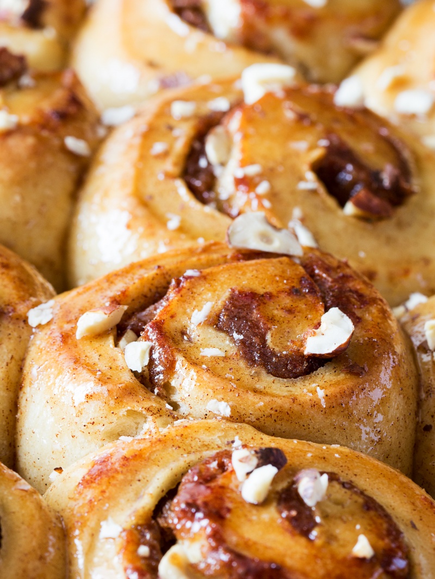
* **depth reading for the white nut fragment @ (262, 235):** 20 centimeters.
